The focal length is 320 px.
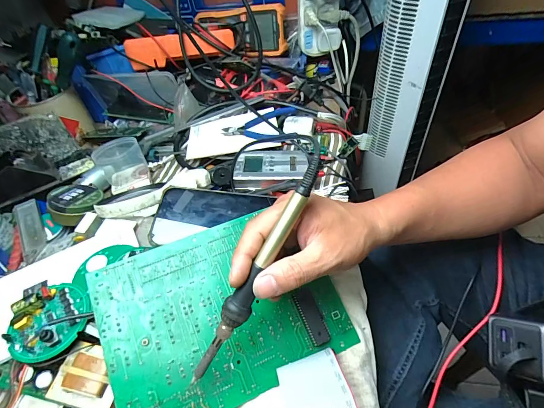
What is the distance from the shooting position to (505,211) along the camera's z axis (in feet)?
1.081

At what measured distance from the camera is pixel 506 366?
0.280m

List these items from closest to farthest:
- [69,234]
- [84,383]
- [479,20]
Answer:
[84,383] < [69,234] < [479,20]

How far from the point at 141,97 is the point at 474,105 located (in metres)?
1.203

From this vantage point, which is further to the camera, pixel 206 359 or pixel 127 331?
pixel 127 331

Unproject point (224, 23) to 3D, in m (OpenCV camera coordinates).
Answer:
(-0.088, -0.330, 0.587)

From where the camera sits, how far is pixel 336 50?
0.626m

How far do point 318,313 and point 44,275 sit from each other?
0.934ft

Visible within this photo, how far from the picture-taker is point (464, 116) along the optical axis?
4.064 ft

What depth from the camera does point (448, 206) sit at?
31.5cm

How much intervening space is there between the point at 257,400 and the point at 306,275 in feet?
0.427

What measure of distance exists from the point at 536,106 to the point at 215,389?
1.473 m

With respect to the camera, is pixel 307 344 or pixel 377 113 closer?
pixel 307 344

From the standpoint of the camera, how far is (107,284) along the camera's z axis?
0.979 ft

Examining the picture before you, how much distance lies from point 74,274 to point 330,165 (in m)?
0.361

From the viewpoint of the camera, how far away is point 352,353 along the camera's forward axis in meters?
0.302

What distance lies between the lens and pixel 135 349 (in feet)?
0.923

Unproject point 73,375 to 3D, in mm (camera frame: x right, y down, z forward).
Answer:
(-170, 147, 273)

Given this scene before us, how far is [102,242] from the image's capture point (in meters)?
0.358

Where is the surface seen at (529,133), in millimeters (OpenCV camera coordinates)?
(262, -71, 326)

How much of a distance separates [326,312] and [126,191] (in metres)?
0.316

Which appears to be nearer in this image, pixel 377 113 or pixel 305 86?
pixel 305 86

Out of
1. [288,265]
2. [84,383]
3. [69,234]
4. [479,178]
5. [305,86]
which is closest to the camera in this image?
[288,265]
